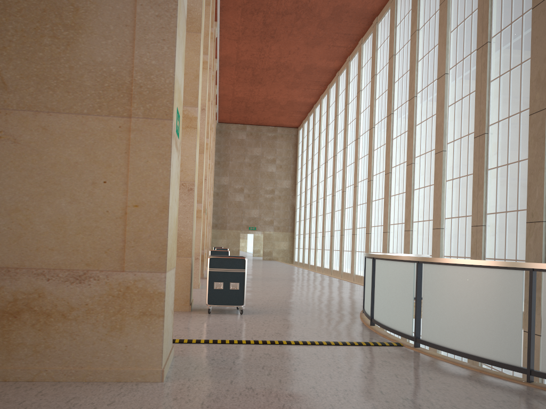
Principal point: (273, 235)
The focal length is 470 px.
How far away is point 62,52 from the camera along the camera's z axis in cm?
626

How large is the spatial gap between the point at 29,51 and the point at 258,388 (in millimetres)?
5354

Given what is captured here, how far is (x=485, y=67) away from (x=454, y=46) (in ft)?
11.2

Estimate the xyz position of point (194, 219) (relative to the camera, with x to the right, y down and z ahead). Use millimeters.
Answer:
(-2265, -472, 13681)

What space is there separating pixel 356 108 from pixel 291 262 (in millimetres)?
29378

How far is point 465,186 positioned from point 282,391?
16001 mm

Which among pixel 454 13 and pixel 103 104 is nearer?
pixel 103 104

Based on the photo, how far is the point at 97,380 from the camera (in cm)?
618

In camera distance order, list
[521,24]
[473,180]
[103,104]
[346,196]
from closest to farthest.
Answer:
[103,104], [521,24], [473,180], [346,196]

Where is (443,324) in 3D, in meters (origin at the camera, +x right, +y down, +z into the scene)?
(3.02, 1.58, 8.36)

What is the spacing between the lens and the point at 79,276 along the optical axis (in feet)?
20.4

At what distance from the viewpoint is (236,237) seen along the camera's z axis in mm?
60288

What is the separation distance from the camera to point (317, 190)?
47.8 meters

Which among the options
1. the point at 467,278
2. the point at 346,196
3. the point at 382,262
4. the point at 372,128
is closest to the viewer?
the point at 467,278

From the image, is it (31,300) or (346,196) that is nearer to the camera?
(31,300)

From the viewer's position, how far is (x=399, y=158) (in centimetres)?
2667

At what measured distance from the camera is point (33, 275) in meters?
6.14

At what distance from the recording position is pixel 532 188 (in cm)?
1503

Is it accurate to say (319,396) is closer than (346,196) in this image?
Yes

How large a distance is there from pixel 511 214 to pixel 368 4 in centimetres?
1945

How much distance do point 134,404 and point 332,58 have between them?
3741 cm

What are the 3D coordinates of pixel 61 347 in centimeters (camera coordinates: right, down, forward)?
(-276, 147, 616)

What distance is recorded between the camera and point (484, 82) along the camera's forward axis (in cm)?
1803
